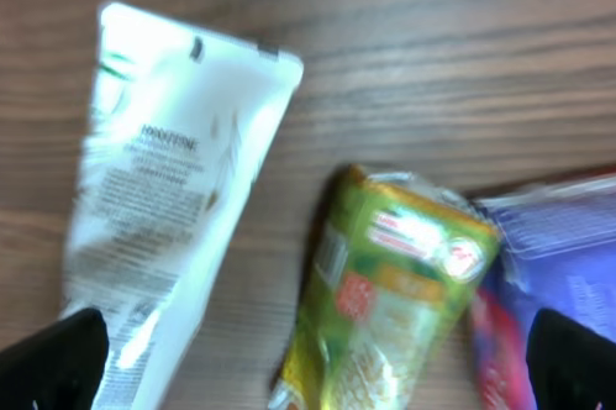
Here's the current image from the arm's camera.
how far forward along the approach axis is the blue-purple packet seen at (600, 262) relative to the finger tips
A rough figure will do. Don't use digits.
Four centimetres.
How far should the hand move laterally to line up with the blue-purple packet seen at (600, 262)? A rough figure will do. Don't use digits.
Right: ten centimetres.
